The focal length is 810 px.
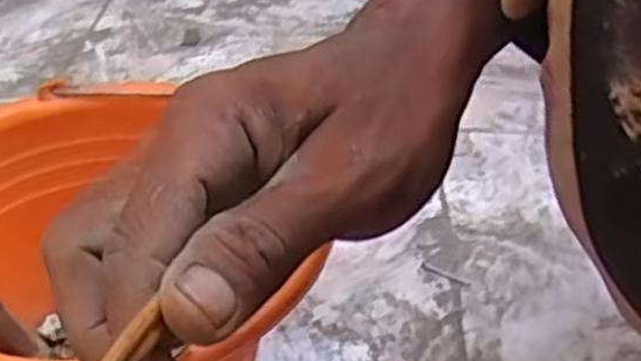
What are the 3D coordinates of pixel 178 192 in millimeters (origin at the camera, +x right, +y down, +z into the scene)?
(-36, 3, 203)

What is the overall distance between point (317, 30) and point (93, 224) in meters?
0.777

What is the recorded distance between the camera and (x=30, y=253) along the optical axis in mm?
537

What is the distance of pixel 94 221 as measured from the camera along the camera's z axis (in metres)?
0.222

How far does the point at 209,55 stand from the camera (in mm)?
909

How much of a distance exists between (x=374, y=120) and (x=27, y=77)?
728 millimetres

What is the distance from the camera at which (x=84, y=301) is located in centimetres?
21.3

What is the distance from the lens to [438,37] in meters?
0.254

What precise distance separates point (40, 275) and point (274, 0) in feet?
1.919

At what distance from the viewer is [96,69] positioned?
2.861ft

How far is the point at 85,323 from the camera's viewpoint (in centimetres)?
21.2

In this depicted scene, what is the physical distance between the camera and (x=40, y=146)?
0.514 meters

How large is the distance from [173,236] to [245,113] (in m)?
0.038

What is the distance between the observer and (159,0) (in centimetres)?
102.2

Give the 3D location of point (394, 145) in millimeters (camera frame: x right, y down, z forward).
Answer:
(18, -9, 217)

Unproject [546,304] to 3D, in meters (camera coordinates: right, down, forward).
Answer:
(0.151, 0.084, 0.609)
